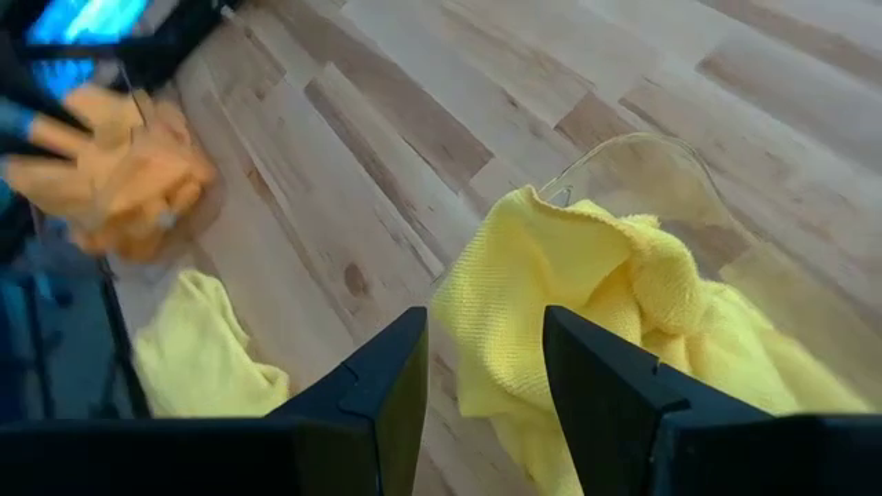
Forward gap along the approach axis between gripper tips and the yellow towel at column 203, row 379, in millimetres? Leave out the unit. 218
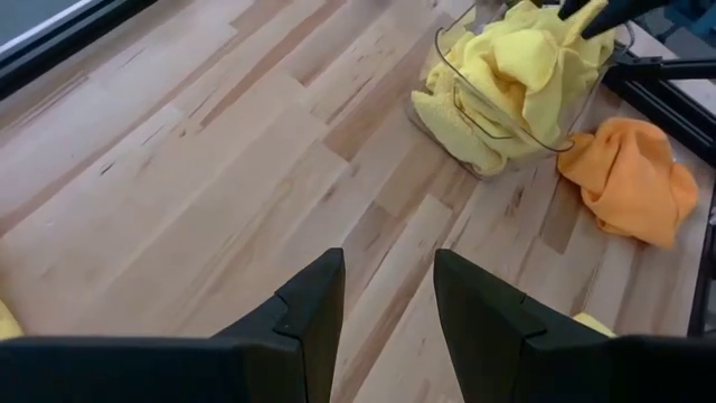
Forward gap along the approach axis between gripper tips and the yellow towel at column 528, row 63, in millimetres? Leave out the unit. 272
